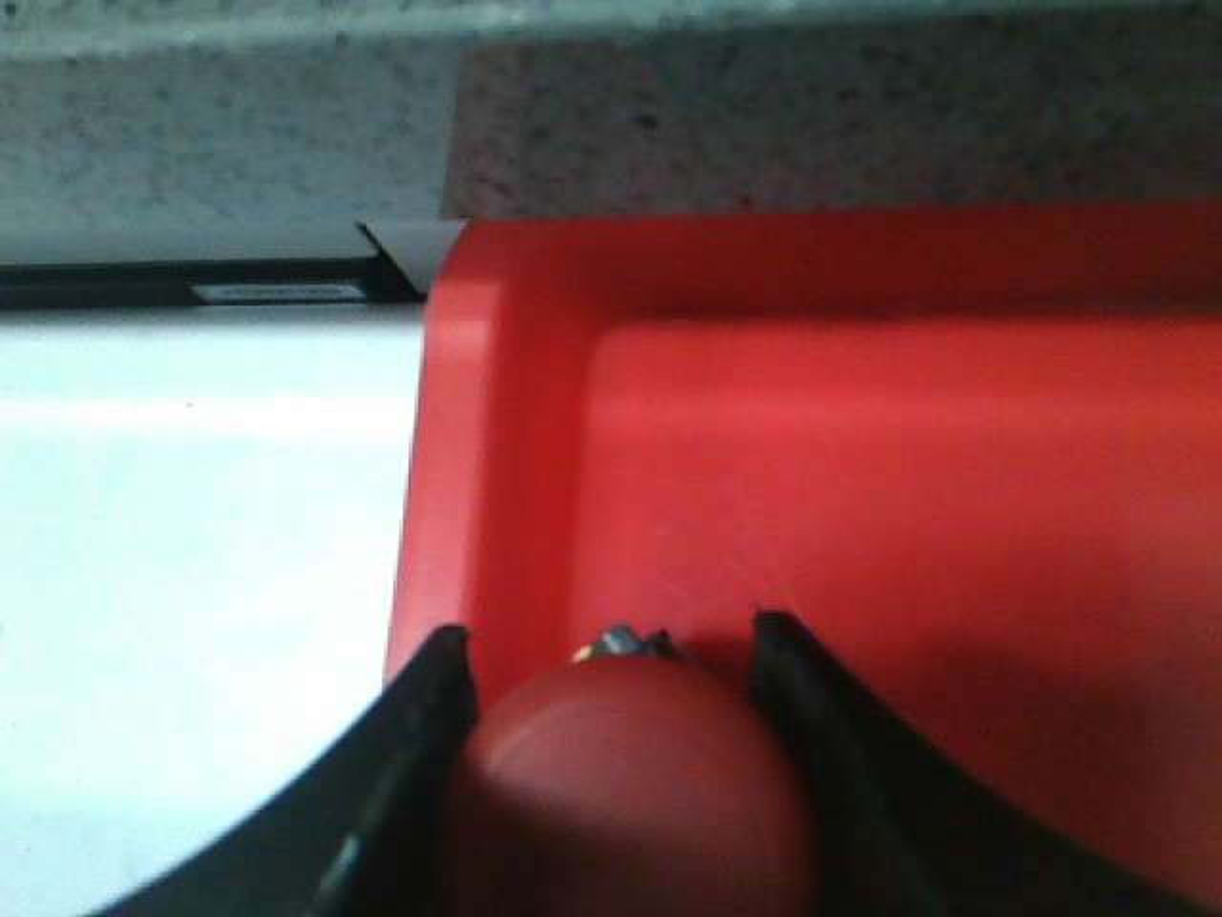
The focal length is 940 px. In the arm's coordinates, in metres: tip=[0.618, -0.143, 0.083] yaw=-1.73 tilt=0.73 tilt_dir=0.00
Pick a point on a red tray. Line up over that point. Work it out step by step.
Red tray: pixel (927, 430)
Where the gripper would land: (629, 694)
Gap right in the picture ~ 0.050 m
Gap up in the picture ~ 0.052 m
Picture right, in the arm's axes = (cos(yaw), sin(yaw)) = (cos(-1.73), sin(-1.73)) = (-0.159, -0.987)
Picture up, in the arm's axes = (-sin(yaw), cos(yaw)) = (0.987, -0.159)
Move = gap right * picture right + gap up * picture up = 0.050 * (-0.159, -0.987) + 0.052 * (0.987, -0.159) = (0.043, -0.058) m
New position = tip + move = (0.618, -0.143) + (0.043, -0.058) = (0.661, -0.201) m
Distance to move = sqrt(0.043**2 + (-0.058)**2) = 0.072 m
Already lined up (within 0.02 m)? 0.072 >= 0.02, so no
